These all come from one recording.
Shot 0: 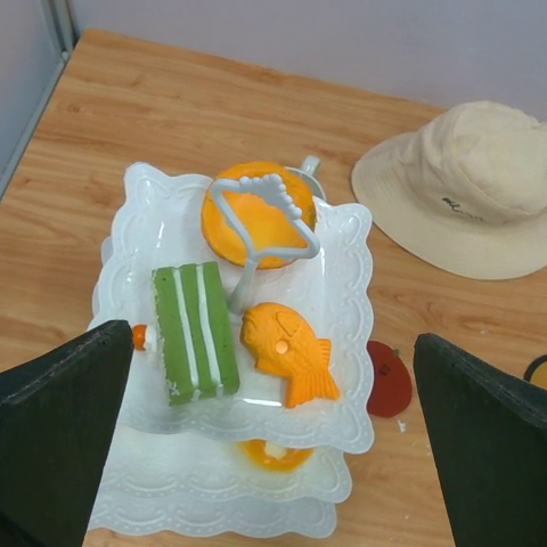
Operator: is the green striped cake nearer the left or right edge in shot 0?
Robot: left
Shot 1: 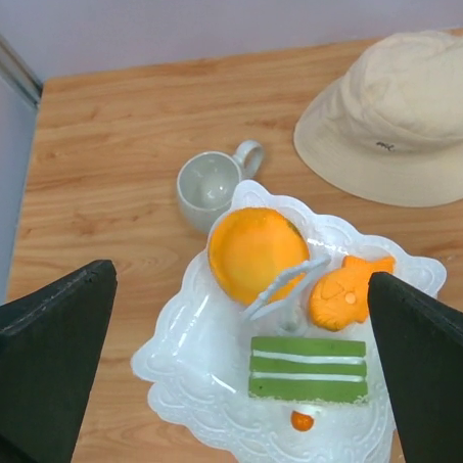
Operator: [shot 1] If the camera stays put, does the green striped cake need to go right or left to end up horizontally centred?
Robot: left
